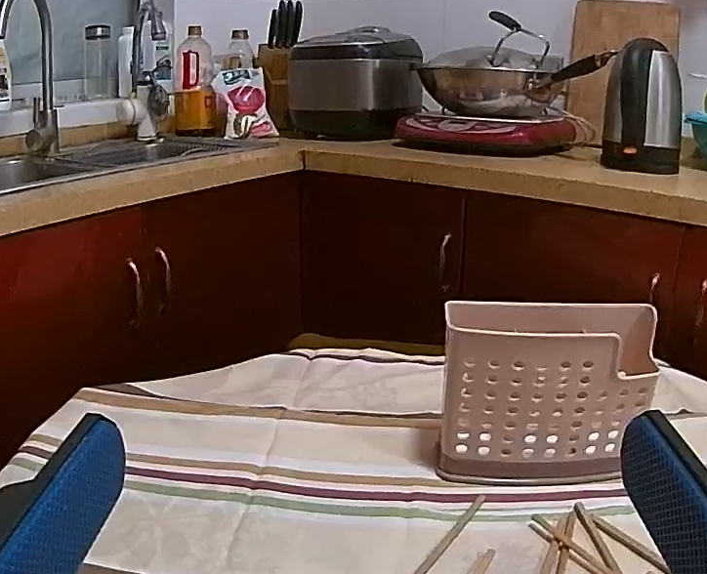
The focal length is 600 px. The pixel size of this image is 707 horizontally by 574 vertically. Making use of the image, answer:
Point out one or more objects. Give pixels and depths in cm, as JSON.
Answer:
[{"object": "striped tablecloth", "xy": [199, 530], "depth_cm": 44.0}, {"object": "pale pink perforated utensil holder", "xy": [546, 393], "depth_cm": 45.9}, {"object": "kettle", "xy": [644, 105], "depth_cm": 89.2}, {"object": "wok", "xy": [492, 81], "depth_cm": 109.4}]

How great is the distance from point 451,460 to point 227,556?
8.13 inches

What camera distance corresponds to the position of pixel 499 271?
982 mm

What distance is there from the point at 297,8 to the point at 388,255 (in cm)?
73.7

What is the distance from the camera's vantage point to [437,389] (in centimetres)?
67.5

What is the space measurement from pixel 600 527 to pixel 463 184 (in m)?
0.64

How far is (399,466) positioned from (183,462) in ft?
0.65

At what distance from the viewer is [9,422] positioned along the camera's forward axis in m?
0.76

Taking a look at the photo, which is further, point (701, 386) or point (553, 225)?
point (553, 225)

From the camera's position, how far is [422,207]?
1039 millimetres

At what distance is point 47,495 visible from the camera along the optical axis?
0.09 metres

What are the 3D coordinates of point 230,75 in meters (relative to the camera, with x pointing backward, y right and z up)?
(-1.360, -0.297, 0.502)

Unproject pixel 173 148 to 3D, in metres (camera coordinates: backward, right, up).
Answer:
(-1.147, -0.362, 0.273)

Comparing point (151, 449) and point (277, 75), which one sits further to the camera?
point (277, 75)

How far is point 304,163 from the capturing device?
1157mm

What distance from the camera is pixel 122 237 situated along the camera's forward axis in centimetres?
86.6

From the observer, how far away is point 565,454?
1.574ft

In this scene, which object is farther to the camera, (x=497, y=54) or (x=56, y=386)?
(x=497, y=54)
